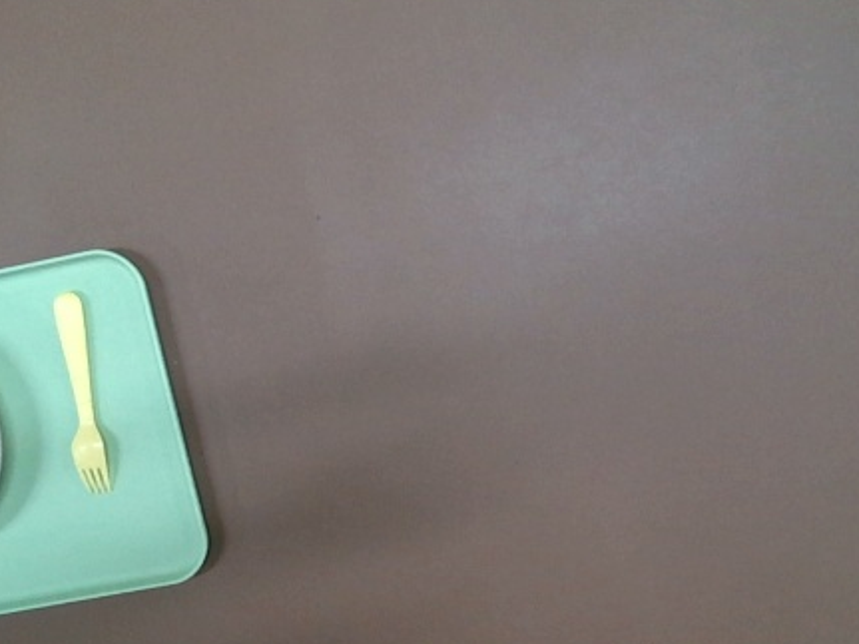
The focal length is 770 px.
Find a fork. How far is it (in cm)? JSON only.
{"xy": [70, 323], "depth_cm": 58.3}
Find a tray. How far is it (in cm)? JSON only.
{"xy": [54, 543], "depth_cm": 61.6}
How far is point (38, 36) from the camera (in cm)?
55.8
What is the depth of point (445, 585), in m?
0.618
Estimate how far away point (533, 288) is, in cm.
57.7
